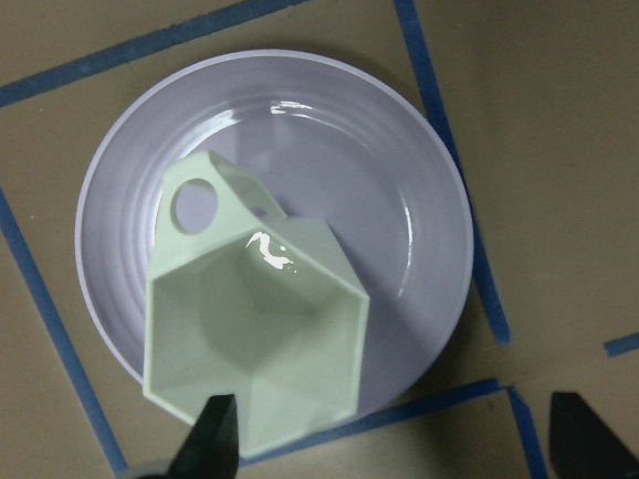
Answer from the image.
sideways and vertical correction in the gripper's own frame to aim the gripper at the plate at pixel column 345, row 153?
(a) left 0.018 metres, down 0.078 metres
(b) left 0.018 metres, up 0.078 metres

(b) left 0.018 metres, up 0.078 metres

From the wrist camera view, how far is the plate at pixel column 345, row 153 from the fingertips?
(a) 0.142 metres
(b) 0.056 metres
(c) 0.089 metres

(a) 0.142 metres

